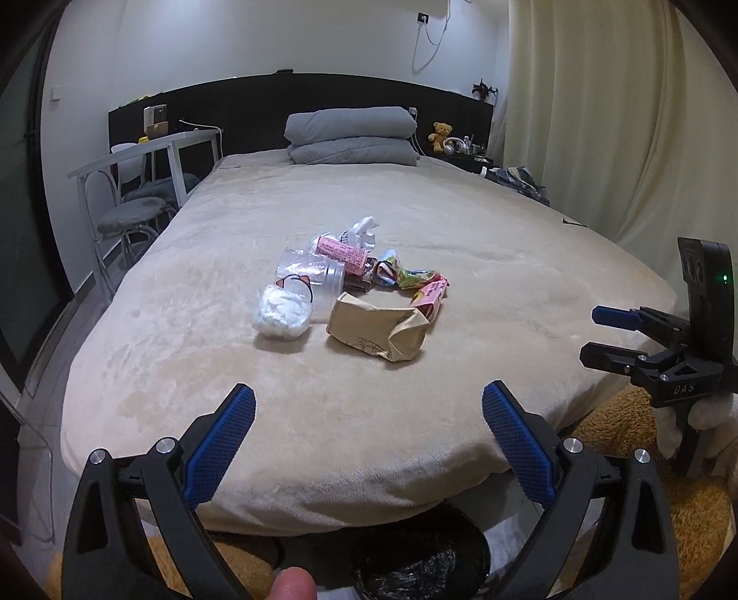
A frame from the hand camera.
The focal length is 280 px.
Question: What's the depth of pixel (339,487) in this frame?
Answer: 19.0 centimeters

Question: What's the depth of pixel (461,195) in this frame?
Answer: 88.8 centimeters

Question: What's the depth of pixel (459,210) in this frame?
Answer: 70.5 centimeters

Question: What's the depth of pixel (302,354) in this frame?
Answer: 27.3 centimeters

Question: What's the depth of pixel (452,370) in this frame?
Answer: 28.2 centimeters

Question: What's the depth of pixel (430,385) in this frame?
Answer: 26.3 centimeters

